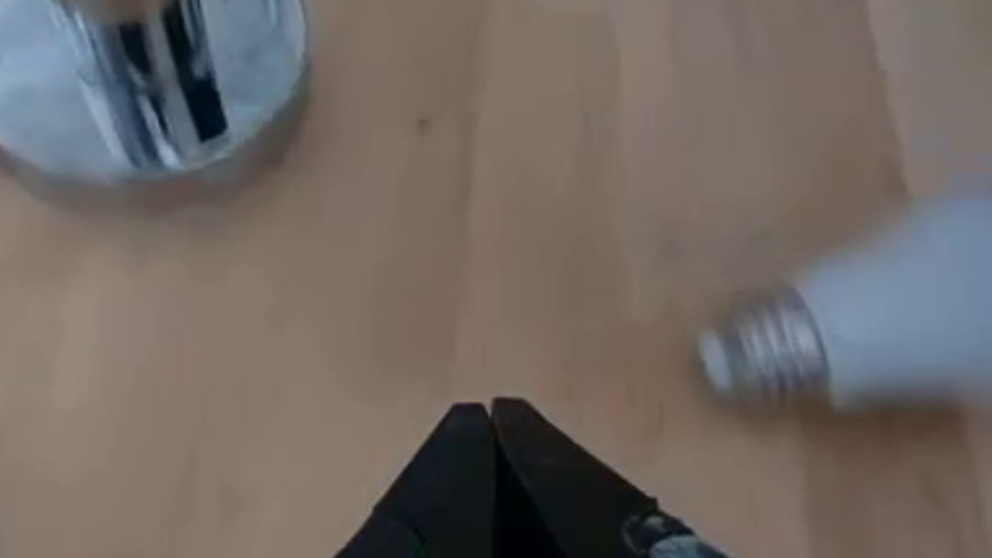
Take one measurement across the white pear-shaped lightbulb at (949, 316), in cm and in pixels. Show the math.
Physical span: about 4.6 cm
Edge pixels: (925, 203), (966, 396)
Span in pixels = sqrt((966 - 925)^2 + (396 - 203)^2) = 197 px
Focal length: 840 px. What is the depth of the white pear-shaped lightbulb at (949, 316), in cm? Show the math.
Depth = focal length * physical span / span in pixels = 840 * 4.6 / 197 = 19.6 cm
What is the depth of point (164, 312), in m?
0.216
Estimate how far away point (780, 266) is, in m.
0.232
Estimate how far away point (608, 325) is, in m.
0.220
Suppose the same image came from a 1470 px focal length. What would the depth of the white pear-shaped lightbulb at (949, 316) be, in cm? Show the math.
Depth = focal length * physical span / span in pixels = 1470 * 4.6 / 197 = 34.3 cm
